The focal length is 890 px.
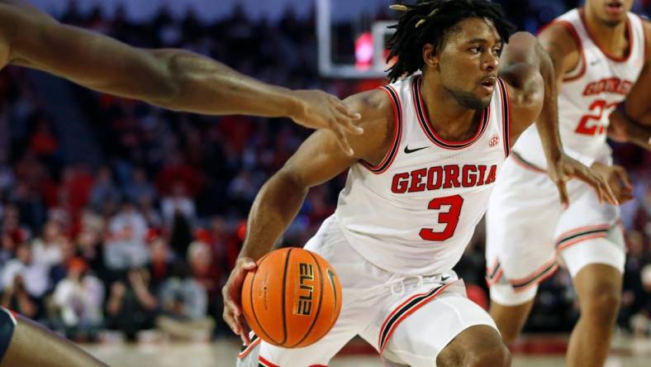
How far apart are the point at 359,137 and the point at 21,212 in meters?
9.67

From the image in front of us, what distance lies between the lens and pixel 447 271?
4.61 meters

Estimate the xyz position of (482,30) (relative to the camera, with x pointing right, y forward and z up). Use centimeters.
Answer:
(76, 434, 75)

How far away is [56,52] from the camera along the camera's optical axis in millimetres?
2789

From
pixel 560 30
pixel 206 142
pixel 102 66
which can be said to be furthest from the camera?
pixel 206 142

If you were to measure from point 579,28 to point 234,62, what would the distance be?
11.9 metres

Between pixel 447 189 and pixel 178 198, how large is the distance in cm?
921

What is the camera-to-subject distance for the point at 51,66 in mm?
2807

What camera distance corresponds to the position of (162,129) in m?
15.3

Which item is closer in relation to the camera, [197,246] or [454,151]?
[454,151]

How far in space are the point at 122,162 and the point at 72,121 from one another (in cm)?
203

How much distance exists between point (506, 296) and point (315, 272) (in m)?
2.36

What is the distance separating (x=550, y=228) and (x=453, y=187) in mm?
1743

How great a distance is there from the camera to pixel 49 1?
1703 centimetres

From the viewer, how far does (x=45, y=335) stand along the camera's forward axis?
9.83ft

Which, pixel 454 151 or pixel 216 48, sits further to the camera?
pixel 216 48

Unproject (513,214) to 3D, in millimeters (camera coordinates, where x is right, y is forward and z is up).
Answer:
(1262, 5980, -208)

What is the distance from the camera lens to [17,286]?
1092 cm

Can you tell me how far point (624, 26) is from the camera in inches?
231

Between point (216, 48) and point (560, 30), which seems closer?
point (560, 30)

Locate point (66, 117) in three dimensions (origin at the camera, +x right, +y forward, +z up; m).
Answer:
(-4.71, 16.19, 1.19)

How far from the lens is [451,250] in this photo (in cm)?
462

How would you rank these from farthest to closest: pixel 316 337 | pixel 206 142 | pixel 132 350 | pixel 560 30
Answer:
pixel 206 142, pixel 132 350, pixel 560 30, pixel 316 337
